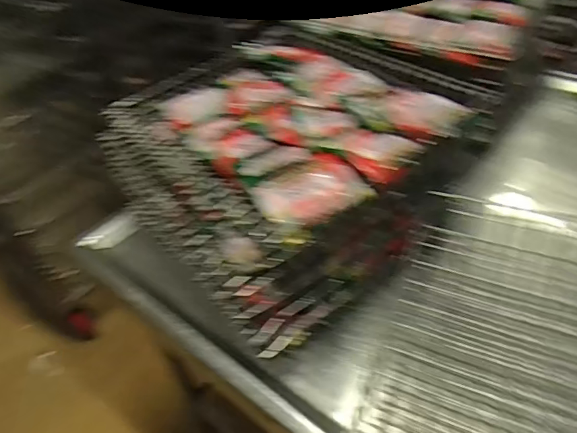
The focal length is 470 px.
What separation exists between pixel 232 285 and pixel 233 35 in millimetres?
1355

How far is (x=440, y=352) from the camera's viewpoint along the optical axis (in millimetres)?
656

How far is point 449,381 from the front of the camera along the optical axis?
0.627 m

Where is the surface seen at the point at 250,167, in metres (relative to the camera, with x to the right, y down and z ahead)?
(-0.055, -0.072, 0.685)

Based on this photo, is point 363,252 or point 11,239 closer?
point 363,252

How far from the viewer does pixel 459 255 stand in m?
0.732

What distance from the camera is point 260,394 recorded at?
0.655m

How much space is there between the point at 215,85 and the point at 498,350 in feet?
2.184

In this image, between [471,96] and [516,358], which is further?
[471,96]

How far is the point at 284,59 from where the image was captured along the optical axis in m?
0.888

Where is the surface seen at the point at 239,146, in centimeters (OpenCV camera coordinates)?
(-7.4, -10.7, 72.5)

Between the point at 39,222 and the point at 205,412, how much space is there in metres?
0.834

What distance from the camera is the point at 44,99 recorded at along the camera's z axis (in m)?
1.667

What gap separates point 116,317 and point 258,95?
1229 millimetres

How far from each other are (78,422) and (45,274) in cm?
51.2

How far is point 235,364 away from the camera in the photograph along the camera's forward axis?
0.697 m

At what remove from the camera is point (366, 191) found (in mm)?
598

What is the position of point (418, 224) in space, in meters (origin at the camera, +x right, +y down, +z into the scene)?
(0.205, 0.012, 0.733)

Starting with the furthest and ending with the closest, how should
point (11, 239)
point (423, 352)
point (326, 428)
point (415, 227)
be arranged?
point (11, 239), point (415, 227), point (423, 352), point (326, 428)

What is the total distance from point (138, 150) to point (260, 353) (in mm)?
365

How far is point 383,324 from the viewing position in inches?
27.34

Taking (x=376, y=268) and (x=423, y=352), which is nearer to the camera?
(x=423, y=352)

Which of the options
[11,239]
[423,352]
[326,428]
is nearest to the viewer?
[326,428]
